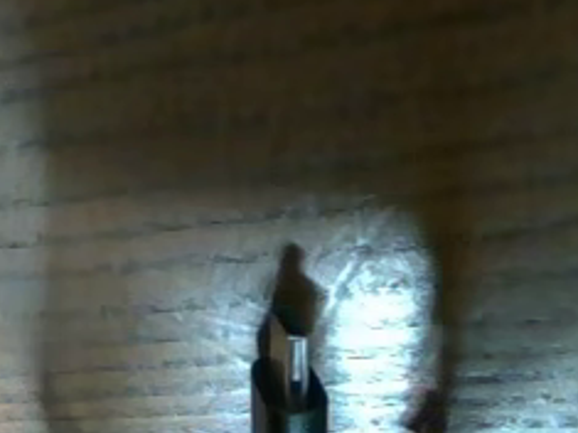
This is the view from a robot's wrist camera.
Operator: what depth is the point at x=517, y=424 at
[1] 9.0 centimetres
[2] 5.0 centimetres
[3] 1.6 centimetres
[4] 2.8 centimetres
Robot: [1]
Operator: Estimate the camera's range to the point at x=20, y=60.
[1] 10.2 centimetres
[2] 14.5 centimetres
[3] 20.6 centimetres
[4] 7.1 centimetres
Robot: [4]
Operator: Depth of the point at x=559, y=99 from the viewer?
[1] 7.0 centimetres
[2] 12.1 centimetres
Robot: [1]
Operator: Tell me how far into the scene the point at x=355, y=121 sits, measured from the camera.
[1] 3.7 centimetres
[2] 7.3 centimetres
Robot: [2]
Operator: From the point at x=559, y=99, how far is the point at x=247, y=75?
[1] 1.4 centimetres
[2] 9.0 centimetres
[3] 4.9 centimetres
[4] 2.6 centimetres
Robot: [4]
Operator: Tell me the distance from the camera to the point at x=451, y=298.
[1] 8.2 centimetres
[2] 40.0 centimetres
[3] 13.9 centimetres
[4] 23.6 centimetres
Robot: [1]
